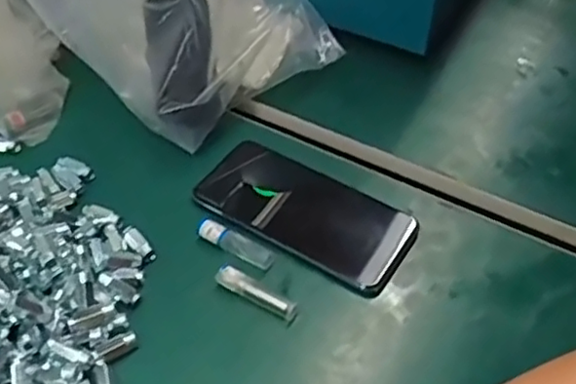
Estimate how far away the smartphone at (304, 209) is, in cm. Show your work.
Edges: (219, 163), (401, 262)
Actual span across the line of sight ≈ 14.9 cm
Apparent span = sqrt((401 - 219)^2 + (262 - 163)^2) = 207 px
Focal length ≈ 660 px
Distance from the camera = focal length * actual span / apparent span = 660 * 14.9 / 207 = 47.5 cm
